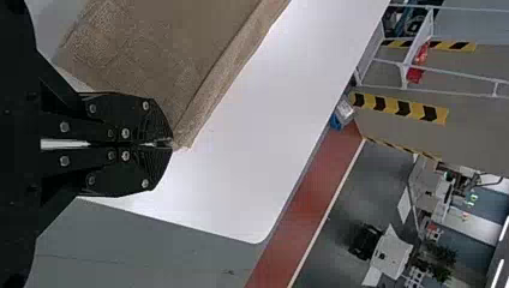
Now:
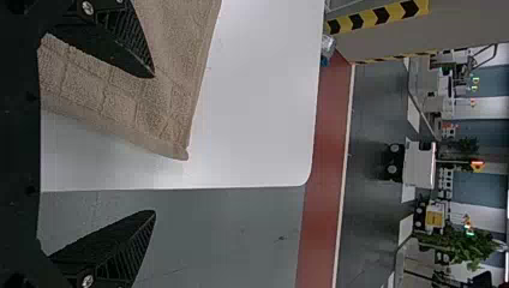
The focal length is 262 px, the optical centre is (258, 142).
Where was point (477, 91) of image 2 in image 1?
[472, 208]
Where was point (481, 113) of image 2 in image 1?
[470, 231]
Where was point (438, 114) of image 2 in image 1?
[429, 214]
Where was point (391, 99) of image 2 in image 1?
[389, 183]
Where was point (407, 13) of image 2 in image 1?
[426, 117]
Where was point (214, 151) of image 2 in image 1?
[188, 195]
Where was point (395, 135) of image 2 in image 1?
[380, 216]
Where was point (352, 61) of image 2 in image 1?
[364, 136]
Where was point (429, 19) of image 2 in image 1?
[442, 129]
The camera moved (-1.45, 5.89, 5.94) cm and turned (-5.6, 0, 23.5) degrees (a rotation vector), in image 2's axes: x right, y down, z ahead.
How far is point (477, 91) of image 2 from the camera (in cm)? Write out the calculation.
In image 1: (472, 208)
Lens distortion: small
Without the rotation = (472, 208) rotated by (5.6, 0, -23.5) degrees = (475, 92)
Disparity in x = 475 - 477 = -2 px, too small to triangulate
Estimated depth ≈ 1077.6 cm
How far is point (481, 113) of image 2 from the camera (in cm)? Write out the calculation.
In image 1: (470, 231)
Lens distortion: small
Without the rotation = (470, 231) rotated by (5.6, 0, -23.5) degrees = (480, 114)
Disparity in x = 480 - 481 = -1 px, too small to triangulate
Estimated depth ≈ 1075.3 cm
